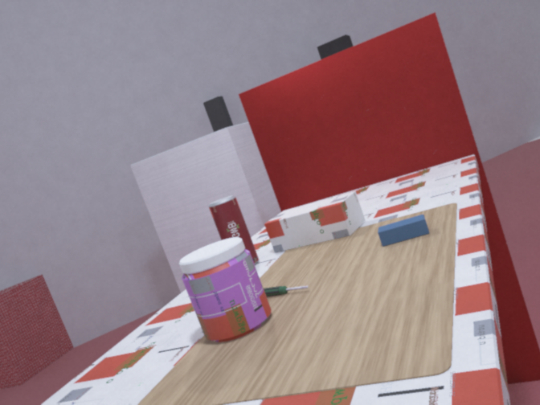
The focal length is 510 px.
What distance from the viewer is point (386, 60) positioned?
1275 millimetres

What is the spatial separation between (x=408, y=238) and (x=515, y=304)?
0.742 meters

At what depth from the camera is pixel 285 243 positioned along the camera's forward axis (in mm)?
959

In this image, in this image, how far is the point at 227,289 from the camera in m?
0.590

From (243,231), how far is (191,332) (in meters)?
0.273

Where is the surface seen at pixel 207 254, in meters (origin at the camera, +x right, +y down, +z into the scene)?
(-0.073, 0.061, 0.602)

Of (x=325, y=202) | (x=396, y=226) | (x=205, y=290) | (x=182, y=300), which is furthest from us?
(x=325, y=202)

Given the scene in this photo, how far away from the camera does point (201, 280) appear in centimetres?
59.0

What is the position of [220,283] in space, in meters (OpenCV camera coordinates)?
(-0.057, 0.093, 0.588)

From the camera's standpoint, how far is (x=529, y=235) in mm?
2378

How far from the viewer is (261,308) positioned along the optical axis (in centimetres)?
61.2

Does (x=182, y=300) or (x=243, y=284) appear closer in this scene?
(x=243, y=284)

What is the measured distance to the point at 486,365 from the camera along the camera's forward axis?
372 mm

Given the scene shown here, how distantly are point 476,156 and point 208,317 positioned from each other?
0.912 meters

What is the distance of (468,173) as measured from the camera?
106.1 cm

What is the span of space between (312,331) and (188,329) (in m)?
0.234

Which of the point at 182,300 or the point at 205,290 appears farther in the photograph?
the point at 182,300
